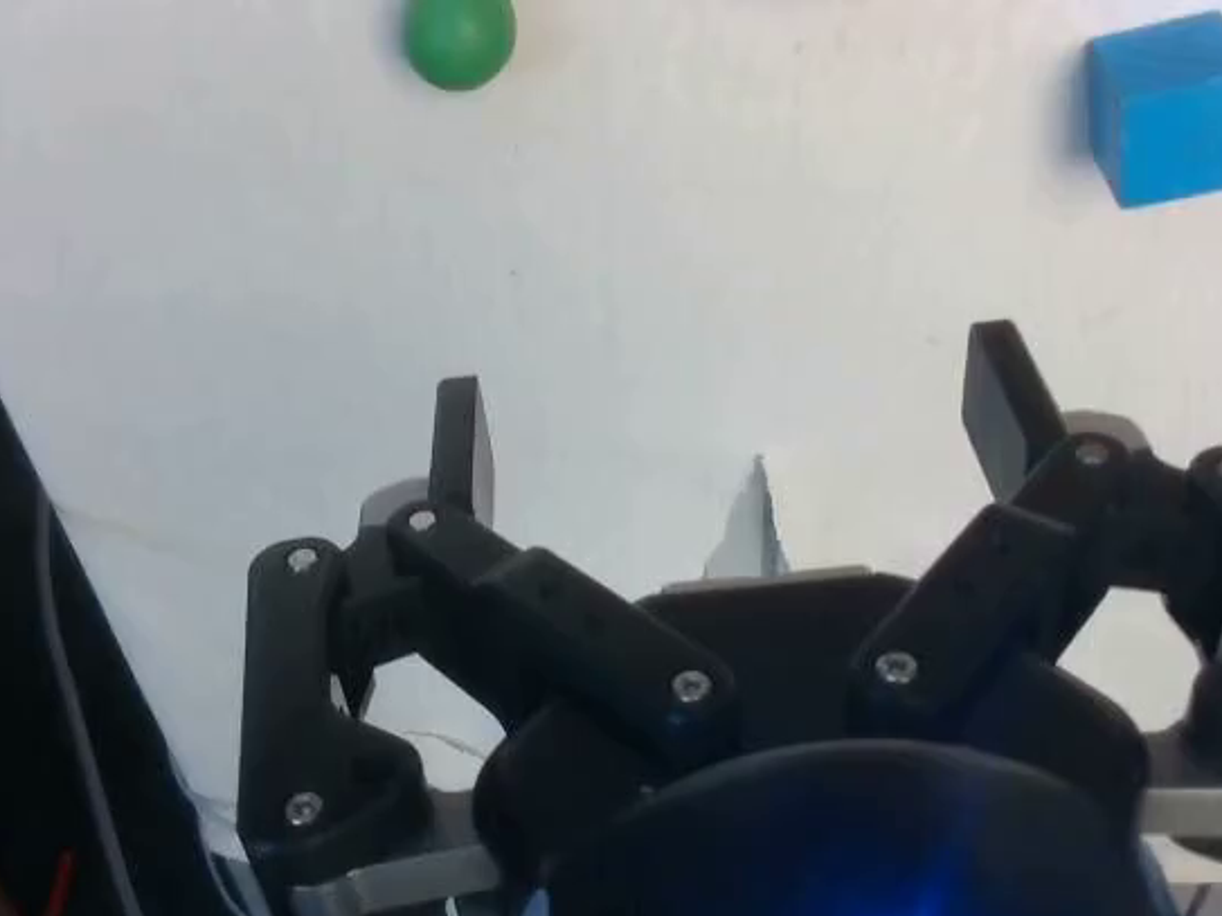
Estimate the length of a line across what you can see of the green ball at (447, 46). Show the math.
Physical size ≈ 4.2 cm
Edges: (401, 46), (514, 46)
Size in the image = 514 − 401 = 113 px
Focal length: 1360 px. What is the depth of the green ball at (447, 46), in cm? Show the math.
Distance = focal length × physical size / size in the image = 1360 × 4.2 / 113 = 50.5 cm
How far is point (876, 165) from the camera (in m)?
0.58
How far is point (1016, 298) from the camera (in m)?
0.63
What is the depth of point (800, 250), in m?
0.61
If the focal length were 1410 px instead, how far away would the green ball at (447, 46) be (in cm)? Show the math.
Distance = focal length × physical size / size in the image = 1410 × 4.2 / 113 = 52.4 cm
